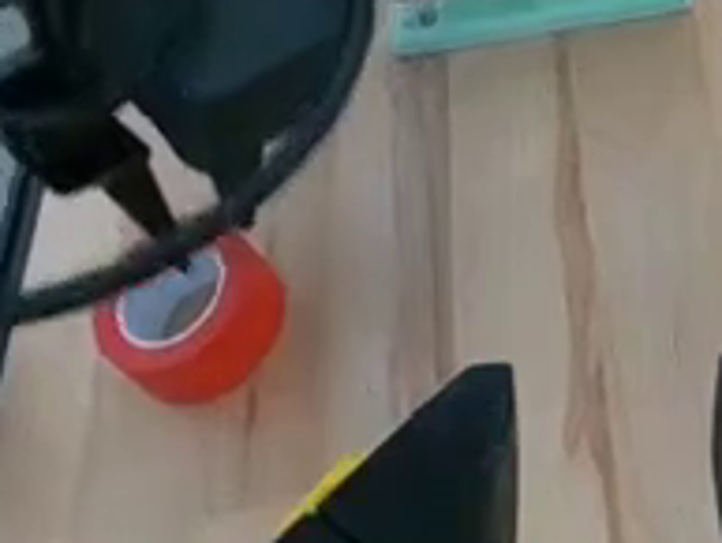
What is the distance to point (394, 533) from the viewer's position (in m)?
0.07

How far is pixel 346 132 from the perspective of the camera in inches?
18.16

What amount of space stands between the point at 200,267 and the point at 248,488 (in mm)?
78

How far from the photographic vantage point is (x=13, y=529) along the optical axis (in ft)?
1.41

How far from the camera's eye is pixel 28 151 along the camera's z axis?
342mm

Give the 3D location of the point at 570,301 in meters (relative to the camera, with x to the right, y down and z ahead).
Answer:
(0.066, 0.009, 0.374)

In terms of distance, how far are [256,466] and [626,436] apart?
0.402ft

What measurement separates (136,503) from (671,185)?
20.3cm

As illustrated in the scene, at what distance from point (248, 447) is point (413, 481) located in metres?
0.33

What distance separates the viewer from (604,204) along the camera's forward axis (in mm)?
388

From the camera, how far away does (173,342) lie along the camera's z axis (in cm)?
40.9

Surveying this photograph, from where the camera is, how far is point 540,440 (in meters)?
0.35

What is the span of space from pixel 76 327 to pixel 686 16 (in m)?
0.25

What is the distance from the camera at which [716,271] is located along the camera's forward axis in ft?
1.17

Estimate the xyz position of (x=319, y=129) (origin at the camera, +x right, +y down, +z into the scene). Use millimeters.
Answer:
(-10, -36, 308)

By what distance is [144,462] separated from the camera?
419 millimetres

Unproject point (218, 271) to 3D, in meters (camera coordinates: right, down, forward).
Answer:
(-0.047, -0.001, 0.417)
